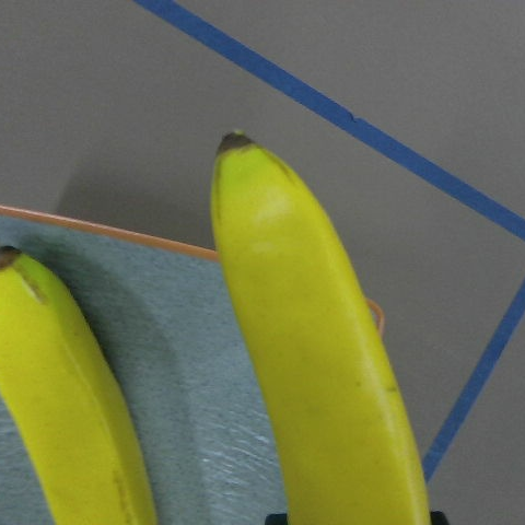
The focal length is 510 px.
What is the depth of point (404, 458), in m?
0.122
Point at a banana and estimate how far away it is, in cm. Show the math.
Location: (333, 398)
Edge pixels: (248, 350), (371, 318)
Apparent size = √((371 − 248)² + (350 − 318)²) = 127 px
True size ≈ 3.4 cm
Distance from the camera = focal length × true size ÷ apparent size = 510 × 3.4 ÷ 127 = 13.7 cm
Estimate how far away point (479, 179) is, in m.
0.287
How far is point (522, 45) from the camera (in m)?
0.280
